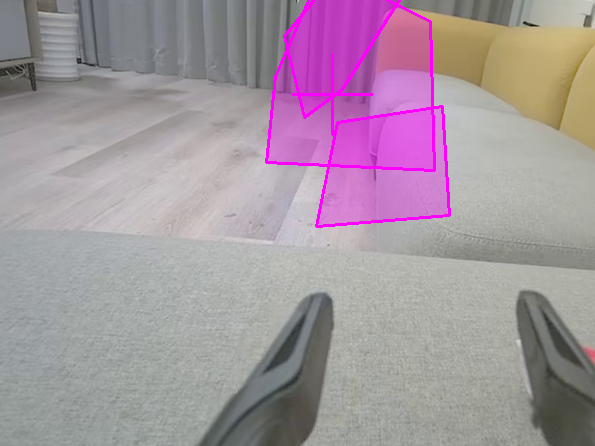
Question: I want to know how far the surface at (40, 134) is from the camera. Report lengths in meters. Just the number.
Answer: 2.03

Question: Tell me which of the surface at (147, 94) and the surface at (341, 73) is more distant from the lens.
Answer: surface at (341, 73)

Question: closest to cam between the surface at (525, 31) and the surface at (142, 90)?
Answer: surface at (525, 31)

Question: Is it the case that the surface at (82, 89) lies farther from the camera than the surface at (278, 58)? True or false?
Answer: False

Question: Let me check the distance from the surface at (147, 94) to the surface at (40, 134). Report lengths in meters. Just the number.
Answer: 1.05

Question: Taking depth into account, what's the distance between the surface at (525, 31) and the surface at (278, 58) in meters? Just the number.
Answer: 1.97

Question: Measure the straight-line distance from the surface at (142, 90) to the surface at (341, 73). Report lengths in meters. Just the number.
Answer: 1.33

